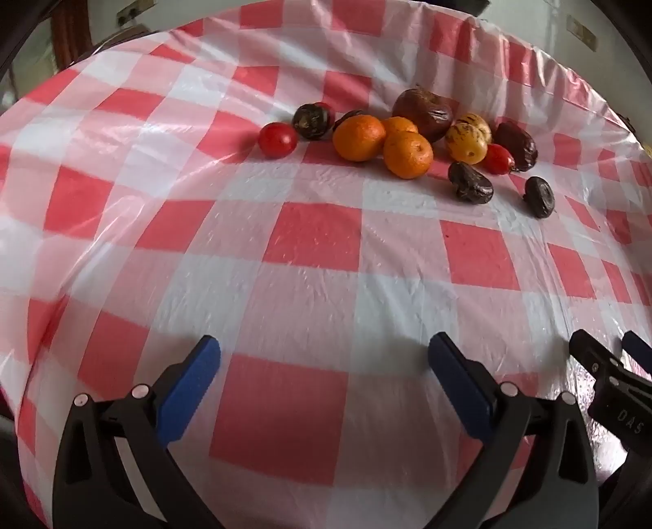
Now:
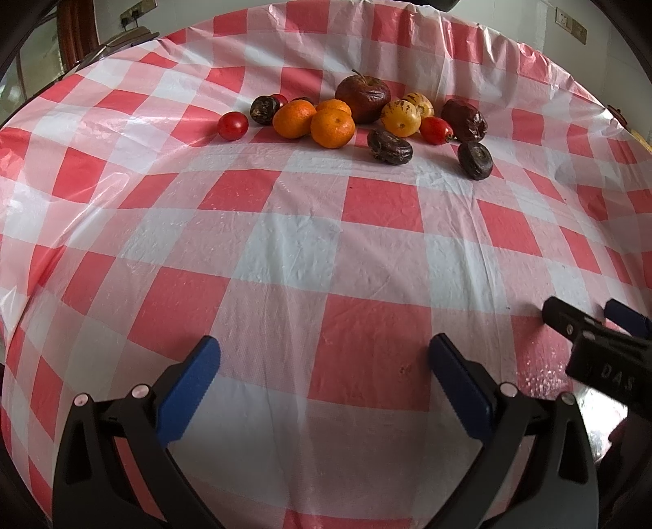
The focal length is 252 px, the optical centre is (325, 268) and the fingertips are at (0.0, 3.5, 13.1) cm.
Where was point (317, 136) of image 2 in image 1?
[393, 163]
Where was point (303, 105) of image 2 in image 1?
[374, 123]
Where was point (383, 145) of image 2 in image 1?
[471, 185]
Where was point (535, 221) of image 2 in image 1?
[586, 258]
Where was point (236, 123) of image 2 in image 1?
[285, 137]
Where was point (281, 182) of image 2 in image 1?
[369, 226]
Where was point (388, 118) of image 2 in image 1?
[457, 144]
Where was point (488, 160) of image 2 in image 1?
[551, 199]
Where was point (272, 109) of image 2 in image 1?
[322, 121]
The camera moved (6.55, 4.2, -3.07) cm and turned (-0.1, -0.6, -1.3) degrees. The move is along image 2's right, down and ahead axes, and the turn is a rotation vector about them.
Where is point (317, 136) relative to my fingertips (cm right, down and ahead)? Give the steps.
Match in image 1: (393, 163)
Lens distortion: too large to triangulate
Depth by eye ≈ 21.0 cm
Right of the camera ≈ -0.7 cm
Down from the camera ≈ -12.3 cm
Offset = (right, down, depth) - fingertips = (-0.7, -12.3, 21.0) - (0.0, 3.5, 13.1) = (-0.7, -15.8, 7.9) cm
If I closed now, would that point be between the fingertips? no
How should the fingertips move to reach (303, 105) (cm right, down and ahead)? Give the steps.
Match in image 1: (374, 123)
Lens distortion: too large to triangulate
Depth by eye ≈ 21.2 cm
Right of the camera ≈ -2.2 cm
Down from the camera ≈ -16.3 cm
Offset = (right, down, depth) - fingertips = (-2.2, -16.3, 21.2) - (0.0, 3.5, 13.1) = (-2.2, -19.8, 8.1) cm
If I closed now, would that point be between the fingertips? no
